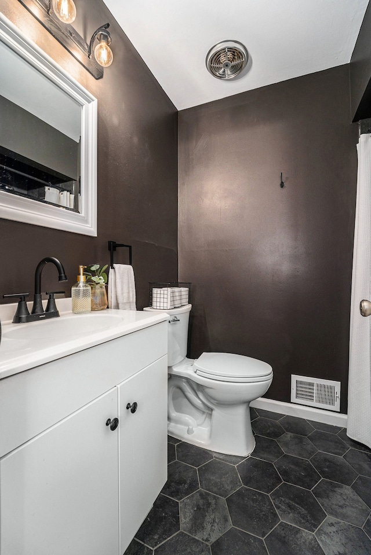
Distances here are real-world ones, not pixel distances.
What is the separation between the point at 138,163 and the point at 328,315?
1651 mm

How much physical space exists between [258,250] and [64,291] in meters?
1.40

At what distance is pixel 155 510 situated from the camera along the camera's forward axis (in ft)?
3.53

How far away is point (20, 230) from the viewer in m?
1.00

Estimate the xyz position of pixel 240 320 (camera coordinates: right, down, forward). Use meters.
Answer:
(0.42, 0.33, 2.04)

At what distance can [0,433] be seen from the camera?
1.54ft

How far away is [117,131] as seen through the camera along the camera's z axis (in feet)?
5.09

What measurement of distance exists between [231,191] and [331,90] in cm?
93

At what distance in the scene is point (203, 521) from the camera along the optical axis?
1039mm

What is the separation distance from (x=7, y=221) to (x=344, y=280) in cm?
192

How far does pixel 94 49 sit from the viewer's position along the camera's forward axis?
132cm

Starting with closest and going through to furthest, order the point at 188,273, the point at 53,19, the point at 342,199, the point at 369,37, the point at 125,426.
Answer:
the point at 125,426
the point at 53,19
the point at 369,37
the point at 342,199
the point at 188,273

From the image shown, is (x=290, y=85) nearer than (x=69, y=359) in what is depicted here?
No

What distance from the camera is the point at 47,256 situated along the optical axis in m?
1.06

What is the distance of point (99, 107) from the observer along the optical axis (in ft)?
4.59

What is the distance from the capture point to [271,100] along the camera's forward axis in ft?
6.52

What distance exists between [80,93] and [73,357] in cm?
126

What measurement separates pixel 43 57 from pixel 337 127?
1782 mm

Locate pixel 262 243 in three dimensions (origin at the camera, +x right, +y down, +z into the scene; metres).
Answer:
(0.58, -0.26, 1.99)

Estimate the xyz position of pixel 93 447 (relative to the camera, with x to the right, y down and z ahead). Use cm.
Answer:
(-25, 46, 70)

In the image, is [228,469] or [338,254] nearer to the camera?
[228,469]

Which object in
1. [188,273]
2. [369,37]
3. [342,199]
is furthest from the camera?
[188,273]
